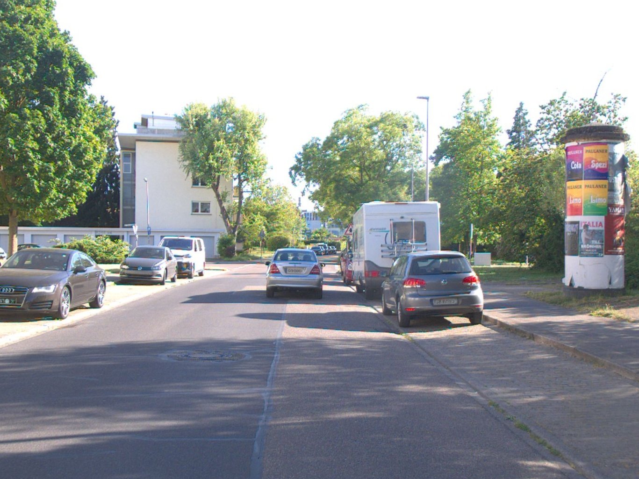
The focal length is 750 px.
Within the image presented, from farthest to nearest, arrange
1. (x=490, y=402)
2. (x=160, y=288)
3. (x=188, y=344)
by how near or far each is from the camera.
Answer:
(x=160, y=288) > (x=188, y=344) > (x=490, y=402)

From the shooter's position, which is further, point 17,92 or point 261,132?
point 261,132

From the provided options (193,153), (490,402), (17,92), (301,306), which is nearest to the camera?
(490,402)

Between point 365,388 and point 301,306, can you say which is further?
point 301,306

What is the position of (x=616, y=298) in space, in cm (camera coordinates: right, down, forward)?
(711, 135, 1830)

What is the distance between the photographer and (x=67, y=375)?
29.4 ft

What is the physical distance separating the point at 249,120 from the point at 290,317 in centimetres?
6016

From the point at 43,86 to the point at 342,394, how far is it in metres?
26.4

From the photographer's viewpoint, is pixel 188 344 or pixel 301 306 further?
pixel 301 306

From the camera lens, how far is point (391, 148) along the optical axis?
7258 centimetres

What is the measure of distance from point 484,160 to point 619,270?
5518 cm

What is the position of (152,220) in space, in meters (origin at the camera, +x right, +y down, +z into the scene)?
(-17.67, -1.94, 79.51)

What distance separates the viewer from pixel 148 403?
7490 mm

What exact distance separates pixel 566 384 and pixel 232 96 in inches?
2739

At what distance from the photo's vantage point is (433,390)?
8.47 meters

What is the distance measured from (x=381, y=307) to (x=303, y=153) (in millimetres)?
48558

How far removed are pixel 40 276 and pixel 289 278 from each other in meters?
7.53

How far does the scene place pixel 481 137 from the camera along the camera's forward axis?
7355 cm

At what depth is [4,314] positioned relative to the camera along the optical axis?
53.8 ft

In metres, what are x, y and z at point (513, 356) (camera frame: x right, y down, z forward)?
(2.86, 1.65, 11.24)

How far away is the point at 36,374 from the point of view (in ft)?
29.8

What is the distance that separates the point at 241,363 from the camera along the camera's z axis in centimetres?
1011

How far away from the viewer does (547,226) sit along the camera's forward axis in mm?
38995
